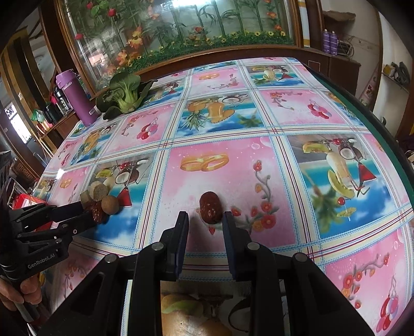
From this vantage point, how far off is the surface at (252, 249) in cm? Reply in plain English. I'd estimate 7.3cm.
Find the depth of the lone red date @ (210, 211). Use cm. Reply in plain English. It's about 12.1cm away.
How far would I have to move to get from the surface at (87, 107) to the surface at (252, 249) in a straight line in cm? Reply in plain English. About 55.9cm apart.
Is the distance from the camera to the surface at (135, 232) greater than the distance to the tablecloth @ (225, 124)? No
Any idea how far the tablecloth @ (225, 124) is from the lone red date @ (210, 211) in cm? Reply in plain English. Around 13.4cm.
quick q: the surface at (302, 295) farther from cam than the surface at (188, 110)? No
